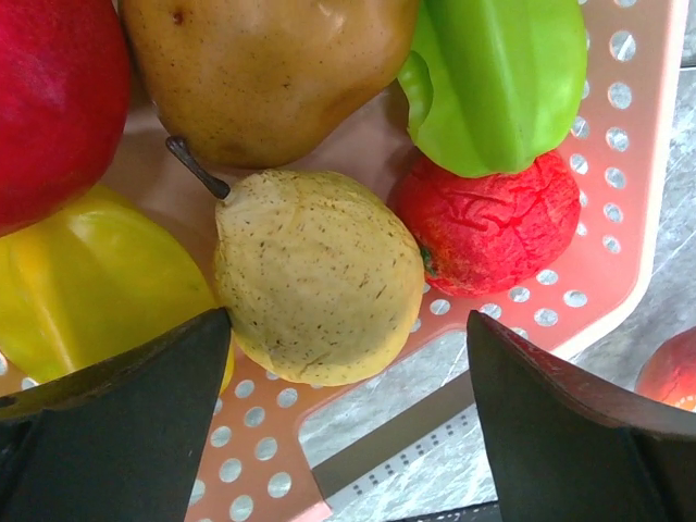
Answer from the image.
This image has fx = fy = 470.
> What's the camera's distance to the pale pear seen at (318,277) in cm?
roughly 12.6 cm
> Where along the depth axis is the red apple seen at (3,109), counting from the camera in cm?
roughly 8.5 cm
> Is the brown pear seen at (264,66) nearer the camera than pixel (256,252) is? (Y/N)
Y
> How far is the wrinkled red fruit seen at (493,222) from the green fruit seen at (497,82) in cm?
roughly 5.0 cm
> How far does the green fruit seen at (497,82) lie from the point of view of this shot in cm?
roughly 12.0 cm
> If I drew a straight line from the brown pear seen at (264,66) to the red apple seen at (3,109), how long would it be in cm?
roughly 5.0 cm
